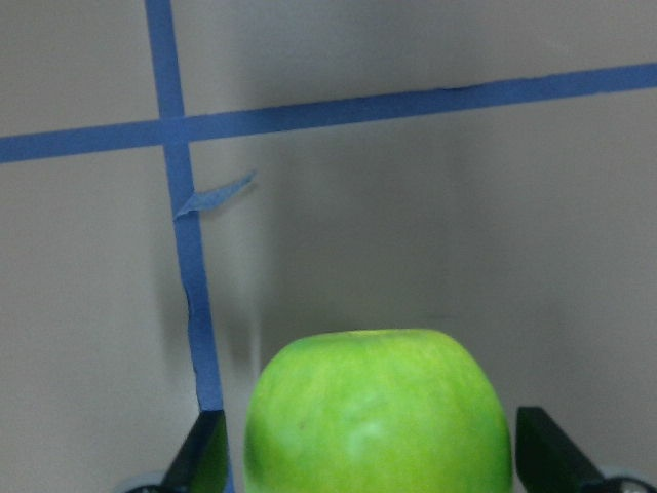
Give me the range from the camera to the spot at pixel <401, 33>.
18.5 centimeters.
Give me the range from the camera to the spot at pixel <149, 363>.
18.7 centimeters.
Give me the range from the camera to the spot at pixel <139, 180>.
18.4 centimeters.
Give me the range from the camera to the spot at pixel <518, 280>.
18.9 centimeters.
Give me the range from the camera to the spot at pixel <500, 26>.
18.6 centimeters.
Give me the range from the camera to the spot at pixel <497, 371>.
19.0 centimeters.
